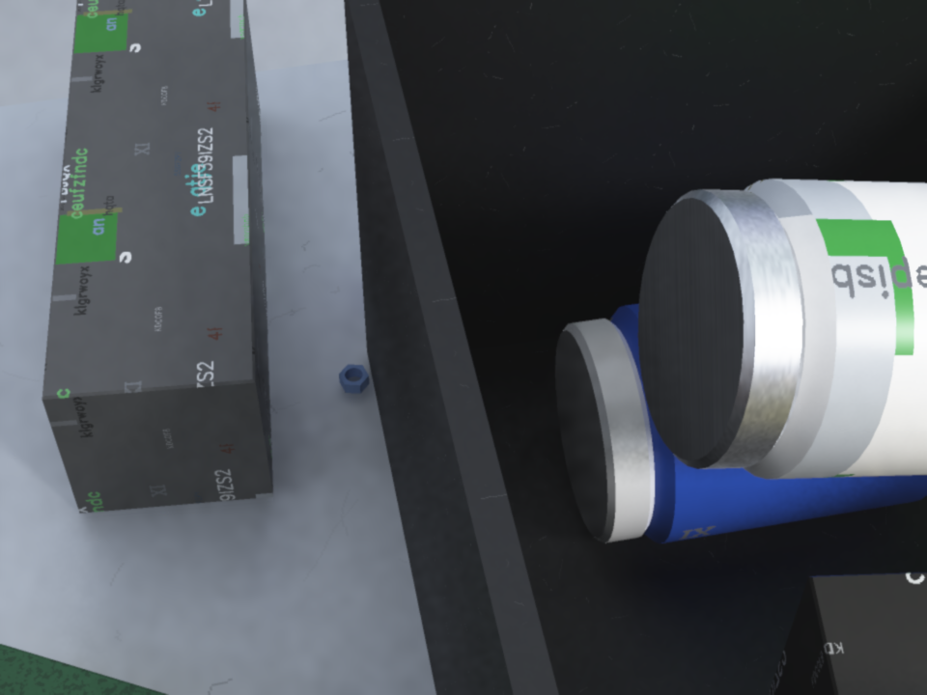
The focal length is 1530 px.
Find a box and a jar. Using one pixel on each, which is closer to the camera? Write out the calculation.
Box: pixel (160, 261), depth ~ 51.3 cm
Jar: pixel (790, 329), depth ~ 33.7 cm
Compare the depths: 33.7 < 51.3
Closer to the camera: jar
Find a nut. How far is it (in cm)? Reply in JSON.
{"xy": [351, 373], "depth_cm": 56.3}
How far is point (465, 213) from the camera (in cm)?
51.4
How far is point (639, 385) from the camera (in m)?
0.47
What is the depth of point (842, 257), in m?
0.34
